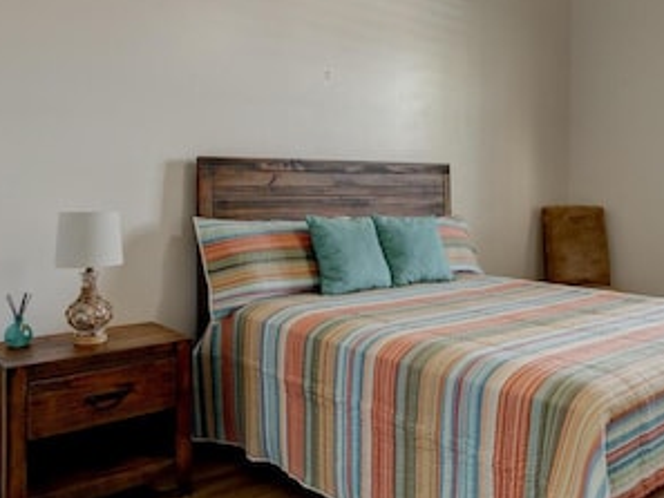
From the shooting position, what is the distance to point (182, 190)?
317 centimetres

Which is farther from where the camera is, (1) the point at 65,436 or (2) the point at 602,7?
(2) the point at 602,7

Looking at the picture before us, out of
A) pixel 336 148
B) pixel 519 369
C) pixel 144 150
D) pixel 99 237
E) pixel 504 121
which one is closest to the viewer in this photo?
pixel 519 369

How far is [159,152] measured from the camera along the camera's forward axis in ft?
10.1

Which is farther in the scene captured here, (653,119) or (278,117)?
(653,119)

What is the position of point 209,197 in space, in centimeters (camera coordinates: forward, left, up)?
(316, 53, 24)

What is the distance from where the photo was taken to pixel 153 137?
3.06 metres

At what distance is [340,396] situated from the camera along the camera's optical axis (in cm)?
230

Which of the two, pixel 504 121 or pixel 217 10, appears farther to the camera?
pixel 504 121

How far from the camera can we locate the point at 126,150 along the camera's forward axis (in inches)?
118

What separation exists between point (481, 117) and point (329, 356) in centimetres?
246

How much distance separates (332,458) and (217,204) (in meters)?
1.31

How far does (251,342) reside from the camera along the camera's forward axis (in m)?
2.77

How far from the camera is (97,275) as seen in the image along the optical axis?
3.00m

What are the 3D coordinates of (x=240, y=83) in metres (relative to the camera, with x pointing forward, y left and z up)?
(3.28, 0.42, 0.79)

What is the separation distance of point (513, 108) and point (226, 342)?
8.53 ft

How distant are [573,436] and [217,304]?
5.61 feet

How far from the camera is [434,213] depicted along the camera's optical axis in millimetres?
3973

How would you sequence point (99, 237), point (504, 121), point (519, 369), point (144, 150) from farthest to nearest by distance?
1. point (504, 121)
2. point (144, 150)
3. point (99, 237)
4. point (519, 369)

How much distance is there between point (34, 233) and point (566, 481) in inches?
85.0

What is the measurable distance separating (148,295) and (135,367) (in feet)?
2.02

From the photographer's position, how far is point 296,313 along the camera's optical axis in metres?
2.64

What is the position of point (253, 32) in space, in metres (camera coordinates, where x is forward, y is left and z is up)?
(3.29, 0.37, 1.05)
